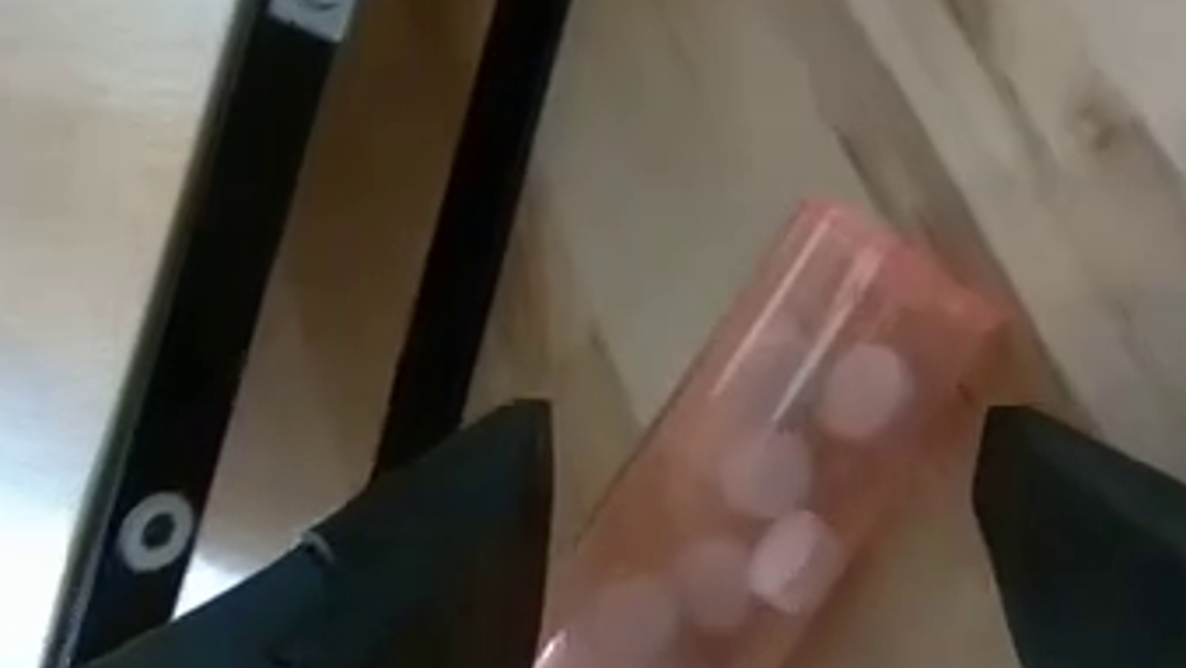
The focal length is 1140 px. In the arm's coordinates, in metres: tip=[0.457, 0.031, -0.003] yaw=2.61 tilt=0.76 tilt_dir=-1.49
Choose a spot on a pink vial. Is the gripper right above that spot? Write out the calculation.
Pink vial: pixel (816, 396)
Going straight down, the gripper lands at: (808, 459)
Error right in the image ≈ 0.001 m
Error up in the image ≈ 0.005 m
Image right, in the arm's axes = (cos(yaw), sin(yaw)) = (cos(2.61), sin(2.61)) = (-0.862, 0.507)
Image up, in the arm's axes = (-sin(yaw), cos(yaw)) = (-0.507, -0.862)
Move = error right × image right + error up × image up = 0.001 × (-0.862, 0.507) + 0.005 × (-0.507, -0.862) = (-0.003, -0.004) m
New position = tip + move = (0.457, 0.031) + (-0.003, -0.004) = (0.454, 0.027) m
Length of the move = √((-0.003)² + (-0.004)²) = 0.005 m
Lined up (within 0.02 m)? 0.005 < 0.02, so yes
